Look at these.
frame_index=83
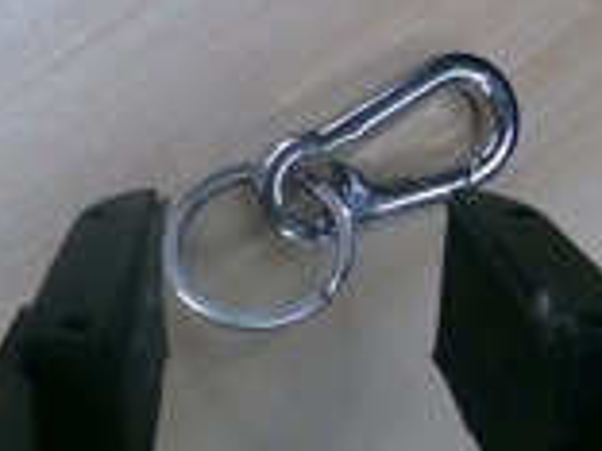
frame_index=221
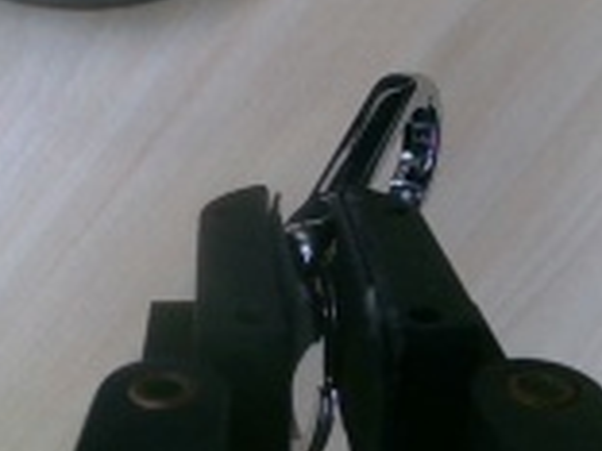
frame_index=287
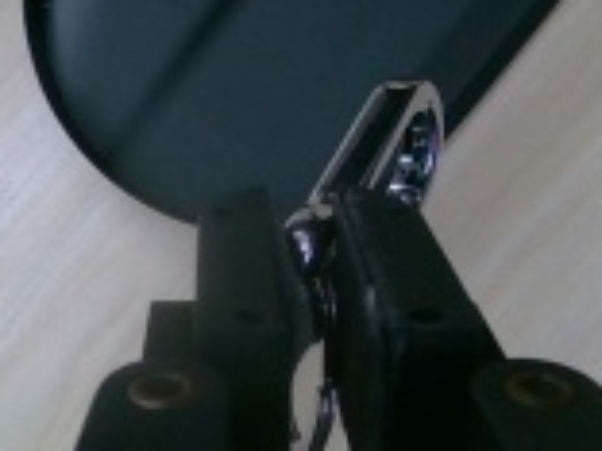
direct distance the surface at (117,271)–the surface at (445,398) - 23 centimeters.
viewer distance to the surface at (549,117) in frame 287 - 31 centimeters.
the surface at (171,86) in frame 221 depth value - 22 centimeters.
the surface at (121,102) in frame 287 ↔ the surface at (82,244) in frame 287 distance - 5 centimeters.
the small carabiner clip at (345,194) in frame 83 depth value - 14 centimeters.
